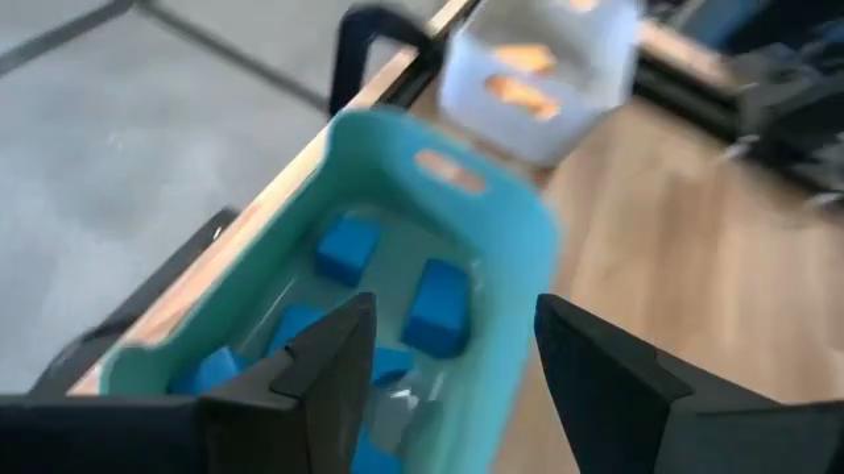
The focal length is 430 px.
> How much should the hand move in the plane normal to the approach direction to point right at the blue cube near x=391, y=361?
0.029 m to the left, 0.084 m down.
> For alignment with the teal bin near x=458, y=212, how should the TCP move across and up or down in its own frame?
0.011 m to the right, 0.022 m down.
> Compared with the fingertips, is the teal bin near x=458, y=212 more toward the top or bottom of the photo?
Top.
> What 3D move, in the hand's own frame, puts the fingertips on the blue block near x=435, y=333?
0.004 m to the left, 0.081 m down, 0.119 m forward.
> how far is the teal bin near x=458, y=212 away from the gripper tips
Roughly 0.174 m.
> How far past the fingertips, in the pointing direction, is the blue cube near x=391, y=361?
Roughly 0.097 m.
